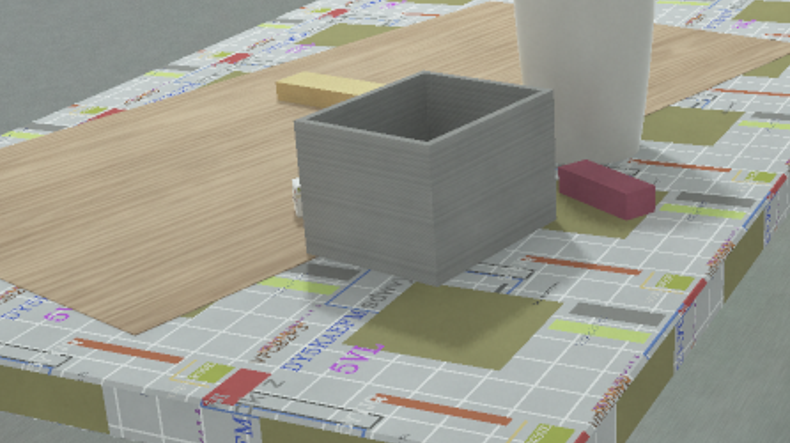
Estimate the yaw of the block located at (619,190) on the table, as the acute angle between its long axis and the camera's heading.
30 degrees

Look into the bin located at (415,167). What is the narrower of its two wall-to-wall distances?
8 centimeters

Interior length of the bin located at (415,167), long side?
10 centimeters

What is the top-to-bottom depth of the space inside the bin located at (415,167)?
7 centimeters

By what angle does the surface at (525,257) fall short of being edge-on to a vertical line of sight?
90 degrees

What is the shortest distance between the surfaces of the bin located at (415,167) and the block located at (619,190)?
3 centimeters

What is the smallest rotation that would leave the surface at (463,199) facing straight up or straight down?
90 degrees

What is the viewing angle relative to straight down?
69 degrees

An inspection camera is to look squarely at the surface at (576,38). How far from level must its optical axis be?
4 degrees

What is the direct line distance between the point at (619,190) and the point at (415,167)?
14 centimeters

